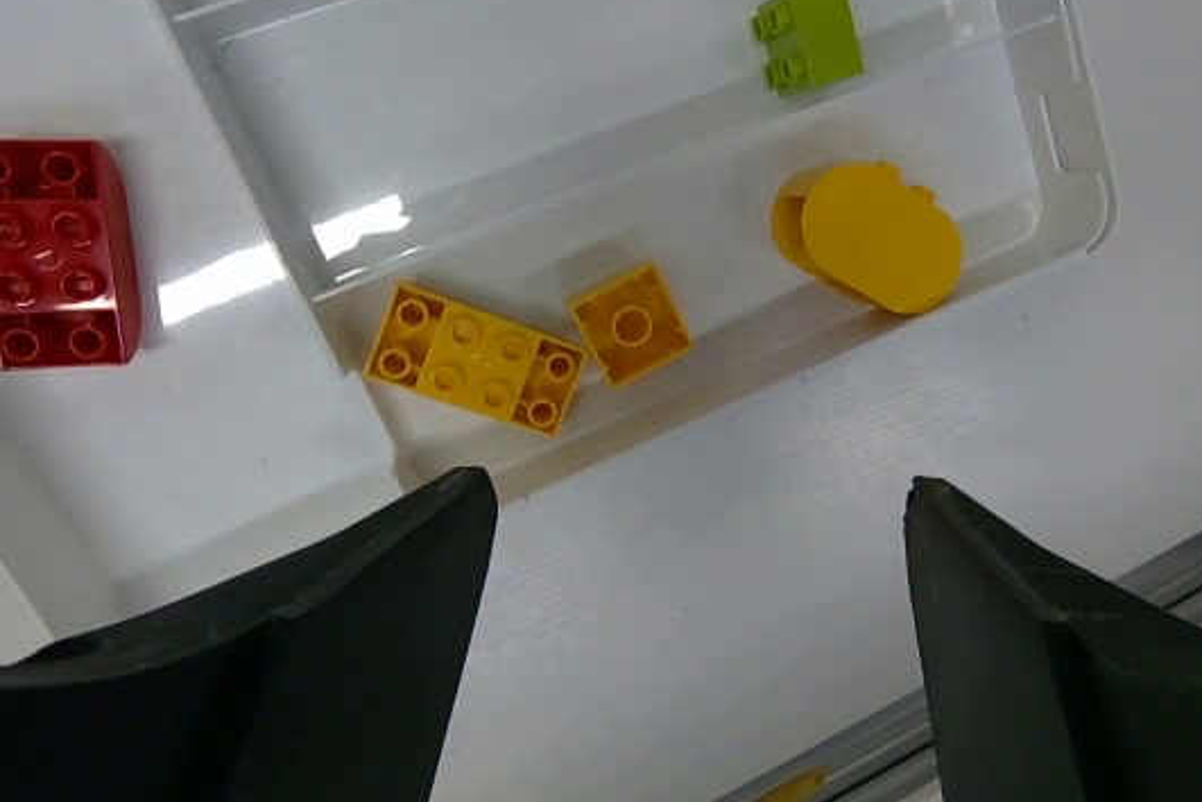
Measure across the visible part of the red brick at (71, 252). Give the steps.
Real span ≈ 6.3 cm
Edges: (71, 141), (71, 365)
Apparent span = 365 − 141 = 224 px
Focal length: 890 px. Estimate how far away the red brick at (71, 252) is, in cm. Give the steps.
Distance = focal length × real span ÷ apparent span = 890 × 6.3 ÷ 224 = 25.0 cm
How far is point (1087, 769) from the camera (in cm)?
7.2
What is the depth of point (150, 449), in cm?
27.9
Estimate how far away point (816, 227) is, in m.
0.29
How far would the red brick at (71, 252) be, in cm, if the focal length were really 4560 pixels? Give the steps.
Distance = focal length × real span ÷ apparent span = 4560 × 6.3 ÷ 224 = 128.2 cm
